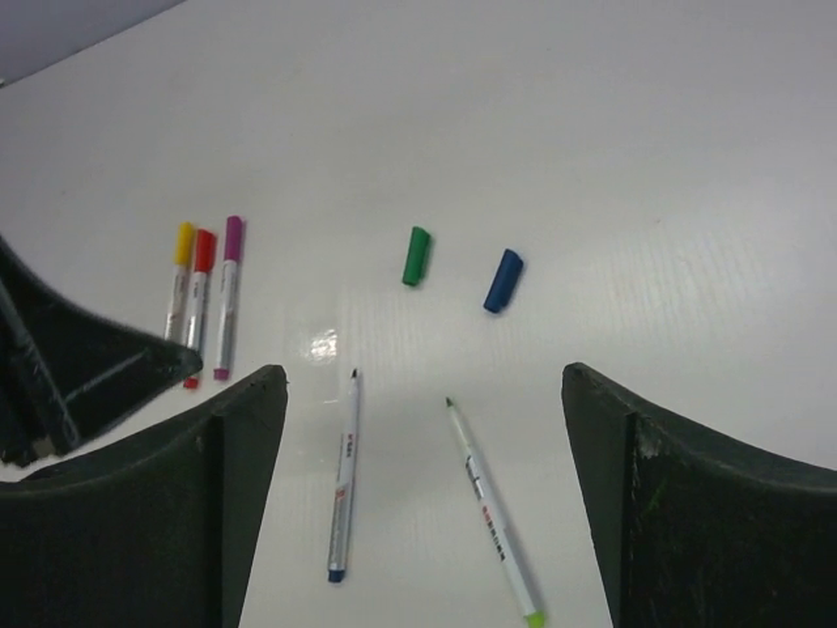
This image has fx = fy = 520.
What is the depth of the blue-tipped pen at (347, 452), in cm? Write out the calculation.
Real size ≈ 13.5 cm
Edges: (335, 583), (356, 369)
Size in the image = √((356 − 335)² + (583 − 369)²) = 215 px
Depth = focal length × real size / size in the image = 520 × 13.5 / 215 = 32.7 cm
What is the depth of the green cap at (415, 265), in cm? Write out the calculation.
Real size ≈ 4.2 cm
Edges: (411, 287), (423, 229)
Size in the image = √((423 − 411)² + (287 − 229)²) = 59 px
Depth = focal length × real size / size in the image = 520 × 4.2 / 59 = 37.0 cm
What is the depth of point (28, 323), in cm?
20.7
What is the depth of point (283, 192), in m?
0.437
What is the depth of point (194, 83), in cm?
53.1
